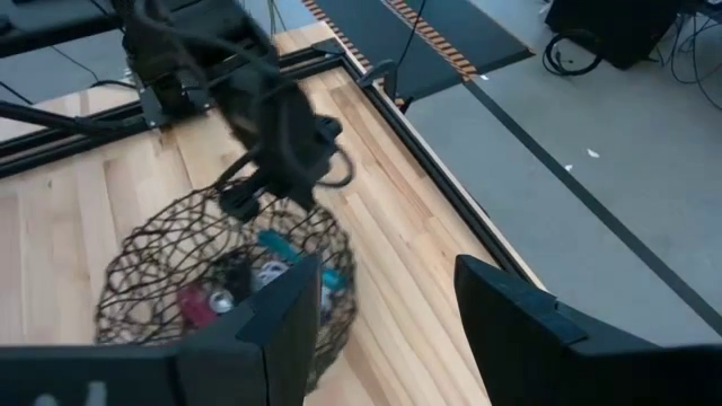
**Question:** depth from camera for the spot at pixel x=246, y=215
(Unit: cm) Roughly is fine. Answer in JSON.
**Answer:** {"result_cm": 41}

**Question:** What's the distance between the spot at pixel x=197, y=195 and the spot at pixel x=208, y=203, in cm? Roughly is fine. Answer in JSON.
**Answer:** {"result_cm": 3}

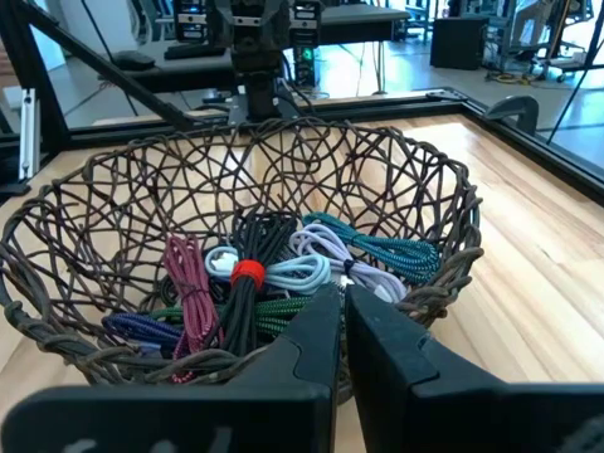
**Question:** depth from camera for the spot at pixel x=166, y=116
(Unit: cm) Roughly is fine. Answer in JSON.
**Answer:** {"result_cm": 70}

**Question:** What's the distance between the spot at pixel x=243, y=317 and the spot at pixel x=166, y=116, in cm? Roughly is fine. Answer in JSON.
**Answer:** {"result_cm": 56}

